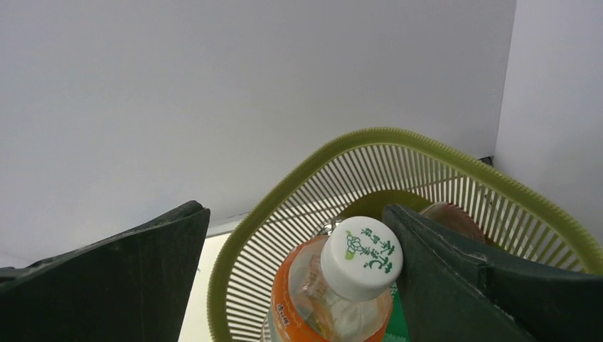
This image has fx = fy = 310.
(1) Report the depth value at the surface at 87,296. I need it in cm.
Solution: 6.6cm
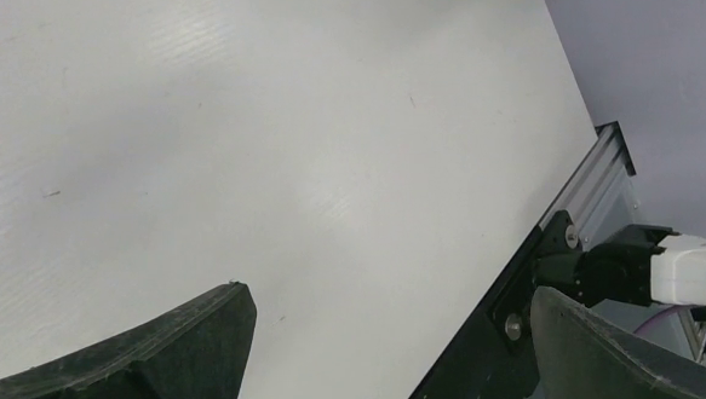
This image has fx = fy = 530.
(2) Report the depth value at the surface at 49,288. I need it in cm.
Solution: 31.4cm
